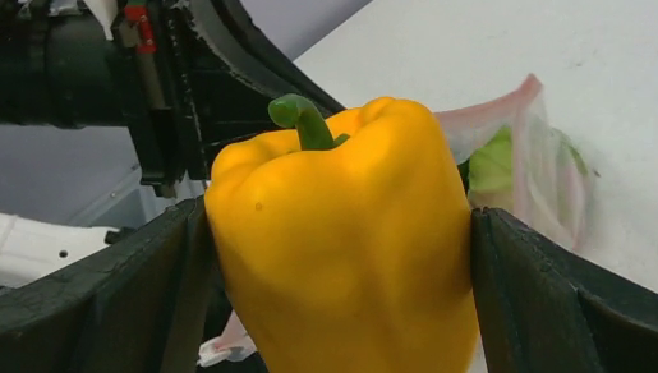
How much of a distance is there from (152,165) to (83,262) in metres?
0.15

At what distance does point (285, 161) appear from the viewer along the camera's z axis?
122 mm

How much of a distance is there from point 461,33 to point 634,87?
8.07 inches

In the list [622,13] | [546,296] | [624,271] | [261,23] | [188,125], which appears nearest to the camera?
[546,296]

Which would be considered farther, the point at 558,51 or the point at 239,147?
the point at 558,51

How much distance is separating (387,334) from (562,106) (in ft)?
1.50

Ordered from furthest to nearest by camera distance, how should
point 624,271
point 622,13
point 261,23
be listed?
point 261,23 > point 622,13 > point 624,271

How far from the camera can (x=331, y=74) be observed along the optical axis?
70.3cm

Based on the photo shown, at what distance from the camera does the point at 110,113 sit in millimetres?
238

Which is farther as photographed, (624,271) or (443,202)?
(624,271)

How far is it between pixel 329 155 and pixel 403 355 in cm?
5.3

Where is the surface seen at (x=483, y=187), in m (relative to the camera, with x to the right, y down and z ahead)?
(0.122, 0.000, 0.433)

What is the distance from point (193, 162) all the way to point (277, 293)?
0.481 feet

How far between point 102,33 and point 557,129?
0.41 m

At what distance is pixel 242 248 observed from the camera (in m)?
0.12

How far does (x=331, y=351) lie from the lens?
0.13m

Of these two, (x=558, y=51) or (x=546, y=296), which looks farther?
(x=558, y=51)

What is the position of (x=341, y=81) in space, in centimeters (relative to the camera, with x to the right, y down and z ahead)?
(1.6, -13.2, 68.7)

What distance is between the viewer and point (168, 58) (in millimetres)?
213

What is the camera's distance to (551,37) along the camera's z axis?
0.56m

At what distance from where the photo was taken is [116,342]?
0.297 feet

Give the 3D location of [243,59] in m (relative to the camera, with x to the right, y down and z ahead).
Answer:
(-0.036, -0.054, 0.232)

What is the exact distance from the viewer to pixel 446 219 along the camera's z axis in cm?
13.1
